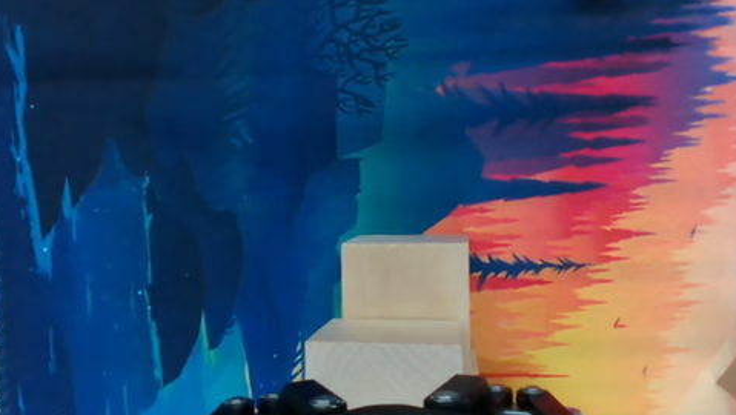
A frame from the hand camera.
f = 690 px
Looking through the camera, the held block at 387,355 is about 26.0 cm away.
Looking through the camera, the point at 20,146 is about 40.1 cm away.
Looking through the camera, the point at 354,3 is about 37.5 cm away.
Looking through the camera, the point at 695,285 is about 35.7 cm away.
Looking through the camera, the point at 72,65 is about 39.6 cm away.
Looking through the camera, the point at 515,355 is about 37.0 cm away.
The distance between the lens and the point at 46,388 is 40.4 cm.
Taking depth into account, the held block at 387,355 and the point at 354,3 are 20.2 cm apart.
